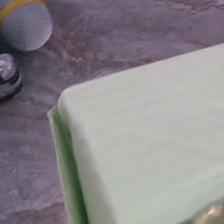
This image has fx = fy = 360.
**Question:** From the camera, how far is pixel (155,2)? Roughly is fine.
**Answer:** 409 mm, roughly.

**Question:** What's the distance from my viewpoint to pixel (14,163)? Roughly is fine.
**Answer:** I'd say 346 mm.

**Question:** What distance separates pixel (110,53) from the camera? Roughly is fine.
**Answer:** 386 mm from the camera.

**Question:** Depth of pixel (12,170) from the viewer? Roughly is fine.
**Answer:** I'd say 344 mm.

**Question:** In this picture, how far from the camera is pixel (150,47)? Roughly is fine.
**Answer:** Close to 391 mm.

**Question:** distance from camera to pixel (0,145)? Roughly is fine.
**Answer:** It's about 351 mm away.

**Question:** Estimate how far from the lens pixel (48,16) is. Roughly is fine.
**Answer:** The depth is 359 mm.

